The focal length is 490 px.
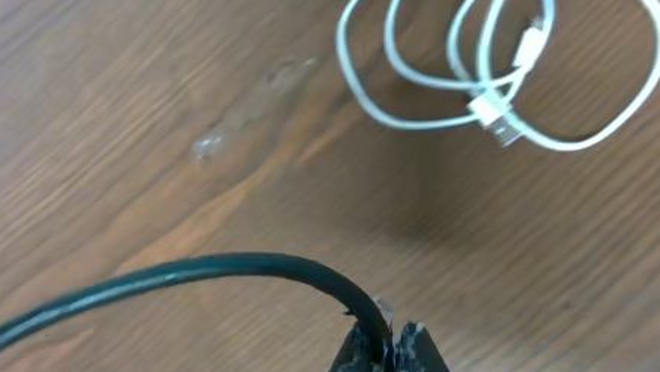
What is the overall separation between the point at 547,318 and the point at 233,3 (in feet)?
0.775

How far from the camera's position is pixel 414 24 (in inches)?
9.59

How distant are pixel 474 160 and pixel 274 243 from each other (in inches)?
4.12

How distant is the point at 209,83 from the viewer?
282 mm

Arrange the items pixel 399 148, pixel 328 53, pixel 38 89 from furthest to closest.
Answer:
pixel 38 89 > pixel 328 53 > pixel 399 148

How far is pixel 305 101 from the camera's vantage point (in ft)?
0.842

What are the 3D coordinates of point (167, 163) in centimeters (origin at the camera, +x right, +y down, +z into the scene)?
(-8.9, -1.2, 27.9)

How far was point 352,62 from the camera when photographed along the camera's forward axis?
9.90 inches

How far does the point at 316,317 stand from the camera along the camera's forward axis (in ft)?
0.749

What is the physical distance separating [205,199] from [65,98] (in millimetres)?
127

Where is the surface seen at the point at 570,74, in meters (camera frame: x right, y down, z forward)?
(0.108, -0.050, 0.209)

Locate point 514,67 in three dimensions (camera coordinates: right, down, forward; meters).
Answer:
(0.085, -0.055, 0.217)

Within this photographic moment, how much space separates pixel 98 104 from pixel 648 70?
29.7 centimetres

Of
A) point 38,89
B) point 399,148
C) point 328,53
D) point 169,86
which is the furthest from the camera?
point 38,89

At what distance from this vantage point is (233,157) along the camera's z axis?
0.265 metres

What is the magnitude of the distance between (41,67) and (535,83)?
0.998 ft

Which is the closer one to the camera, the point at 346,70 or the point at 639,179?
the point at 639,179

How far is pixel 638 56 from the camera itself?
0.201 metres

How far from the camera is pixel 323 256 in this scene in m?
0.234

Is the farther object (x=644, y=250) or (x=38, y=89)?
(x=38, y=89)

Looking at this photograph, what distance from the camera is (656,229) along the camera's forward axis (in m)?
0.185

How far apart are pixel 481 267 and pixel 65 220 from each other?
0.775 feet

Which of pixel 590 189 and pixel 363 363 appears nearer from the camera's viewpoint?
pixel 363 363
